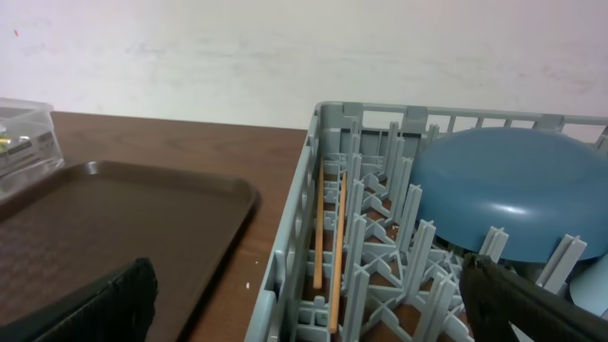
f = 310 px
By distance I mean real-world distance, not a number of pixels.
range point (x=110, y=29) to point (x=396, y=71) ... 22 inches
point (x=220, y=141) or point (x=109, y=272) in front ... point (x=109, y=272)
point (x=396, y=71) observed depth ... 22 inches
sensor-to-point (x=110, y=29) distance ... 24 inches
